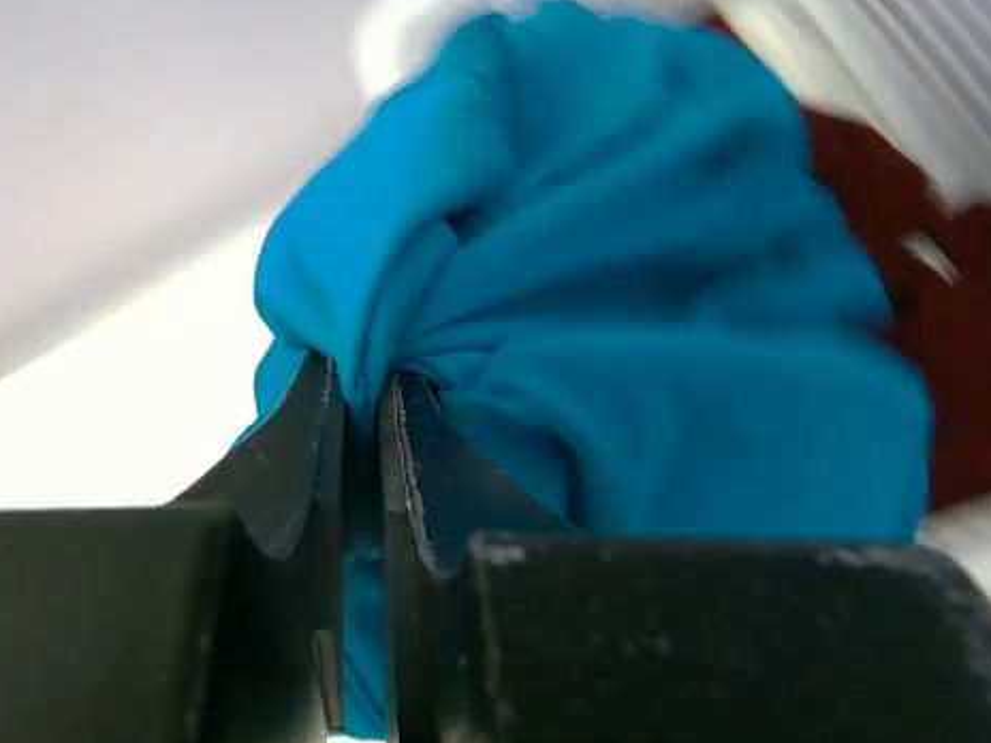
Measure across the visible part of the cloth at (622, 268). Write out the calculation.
Physical size ≈ 11.9 cm
Endpoints: (259, 261), (874, 273)
Size in the image = sqrt((874 - 259)^2 + (273 - 261)^2) = 615 px
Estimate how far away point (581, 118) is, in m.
0.156
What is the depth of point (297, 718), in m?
0.065
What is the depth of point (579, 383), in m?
0.129
